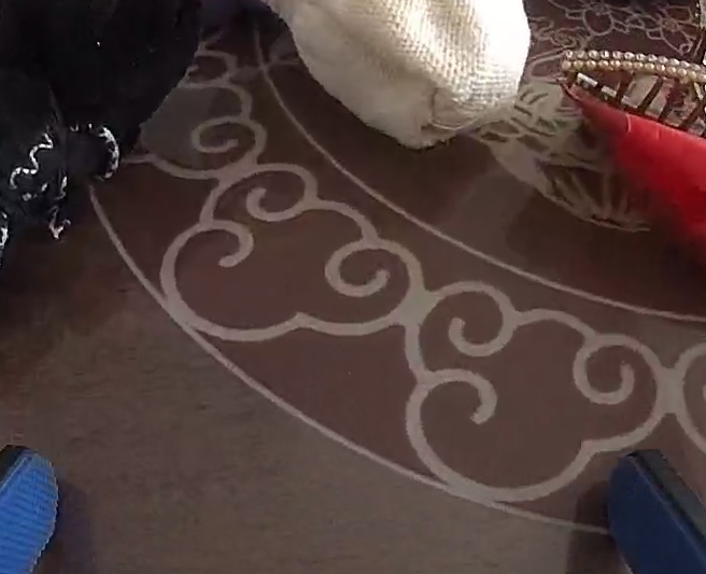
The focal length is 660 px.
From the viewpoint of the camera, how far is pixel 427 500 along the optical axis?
0.117m

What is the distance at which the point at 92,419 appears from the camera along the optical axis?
0.123m

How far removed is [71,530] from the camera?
11.1 cm

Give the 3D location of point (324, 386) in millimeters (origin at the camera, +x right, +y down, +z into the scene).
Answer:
(-6, 19, 129)

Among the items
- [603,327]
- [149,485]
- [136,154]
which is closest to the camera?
[149,485]

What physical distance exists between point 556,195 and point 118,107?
10.5 centimetres

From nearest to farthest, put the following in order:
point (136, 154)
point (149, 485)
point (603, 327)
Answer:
1. point (149, 485)
2. point (603, 327)
3. point (136, 154)

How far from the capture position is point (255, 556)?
110mm

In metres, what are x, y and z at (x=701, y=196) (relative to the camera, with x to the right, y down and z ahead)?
(0.076, -0.019, 0.131)

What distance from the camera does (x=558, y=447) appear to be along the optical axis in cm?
12.3

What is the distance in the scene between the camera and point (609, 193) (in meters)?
0.159

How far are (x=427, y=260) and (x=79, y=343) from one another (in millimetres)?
78

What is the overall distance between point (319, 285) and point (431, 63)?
0.179 feet

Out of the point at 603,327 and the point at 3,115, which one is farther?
the point at 603,327

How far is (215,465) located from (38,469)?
0.109ft

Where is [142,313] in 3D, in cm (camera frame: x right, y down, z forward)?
(-4.5, 0.6, 13.7)

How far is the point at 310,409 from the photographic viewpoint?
0.127 metres

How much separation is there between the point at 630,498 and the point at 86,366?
0.108 m

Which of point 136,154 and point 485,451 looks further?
point 136,154

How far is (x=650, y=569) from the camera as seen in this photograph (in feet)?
0.307

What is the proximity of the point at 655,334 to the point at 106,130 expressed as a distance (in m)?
0.129

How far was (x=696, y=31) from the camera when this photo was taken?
207 mm
